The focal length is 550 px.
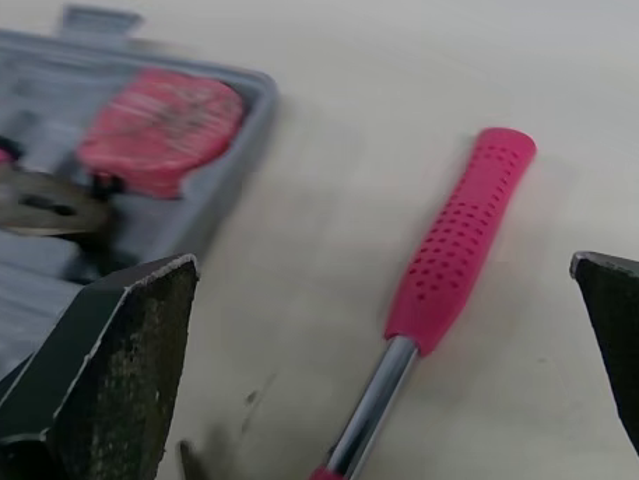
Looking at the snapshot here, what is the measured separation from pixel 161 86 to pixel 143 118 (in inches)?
0.84

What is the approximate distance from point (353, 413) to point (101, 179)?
0.124 meters

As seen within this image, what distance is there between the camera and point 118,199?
199mm

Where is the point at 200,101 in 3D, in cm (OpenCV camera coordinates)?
(-4.6, -5.4, 21.5)

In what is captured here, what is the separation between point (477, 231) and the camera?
182 millimetres

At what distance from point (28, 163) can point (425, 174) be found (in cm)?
14.9

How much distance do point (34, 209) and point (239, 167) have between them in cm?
7.0

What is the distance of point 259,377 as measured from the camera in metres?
0.156

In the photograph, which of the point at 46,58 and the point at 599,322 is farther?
the point at 46,58

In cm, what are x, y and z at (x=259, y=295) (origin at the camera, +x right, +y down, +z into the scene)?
(-1.9, 1.7, 17.4)

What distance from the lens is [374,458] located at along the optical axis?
0.140 meters

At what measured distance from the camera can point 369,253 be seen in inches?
7.26

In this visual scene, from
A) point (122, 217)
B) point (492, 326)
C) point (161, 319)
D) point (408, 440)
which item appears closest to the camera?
point (161, 319)

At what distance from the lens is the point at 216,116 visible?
8.22 inches

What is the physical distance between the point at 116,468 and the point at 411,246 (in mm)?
134

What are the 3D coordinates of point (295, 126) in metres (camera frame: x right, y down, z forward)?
(-0.010, -0.048, 0.231)

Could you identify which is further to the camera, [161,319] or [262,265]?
[262,265]

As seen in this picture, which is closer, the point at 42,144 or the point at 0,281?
the point at 0,281

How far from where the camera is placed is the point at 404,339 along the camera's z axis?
160 mm

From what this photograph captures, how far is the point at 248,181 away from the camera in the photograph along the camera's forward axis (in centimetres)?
21.0

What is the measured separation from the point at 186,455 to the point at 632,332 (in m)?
0.111

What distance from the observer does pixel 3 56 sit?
25.9 cm

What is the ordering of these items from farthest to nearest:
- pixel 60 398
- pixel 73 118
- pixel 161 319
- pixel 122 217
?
pixel 73 118, pixel 122 217, pixel 161 319, pixel 60 398
